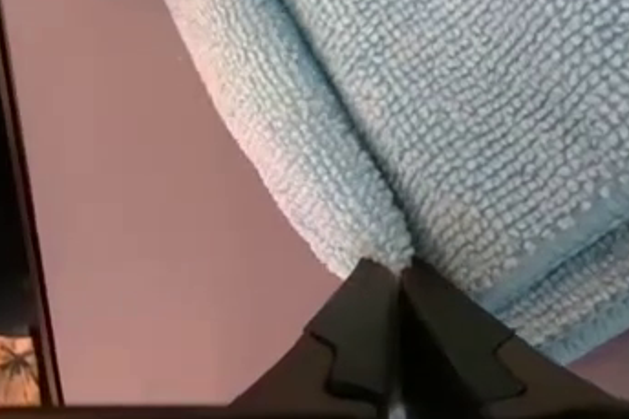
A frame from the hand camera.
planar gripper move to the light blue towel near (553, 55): 23 mm right, 43 mm up
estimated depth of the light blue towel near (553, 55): 88 mm
